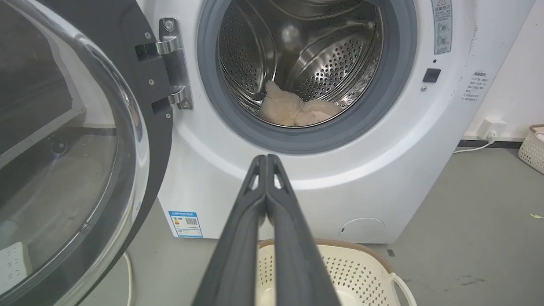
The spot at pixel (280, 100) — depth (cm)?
about 54.0 cm
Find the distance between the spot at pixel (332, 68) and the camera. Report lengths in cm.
about 68.4 cm
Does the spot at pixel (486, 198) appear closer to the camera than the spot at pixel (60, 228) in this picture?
nope
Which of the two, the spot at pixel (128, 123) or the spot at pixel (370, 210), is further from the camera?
the spot at pixel (370, 210)
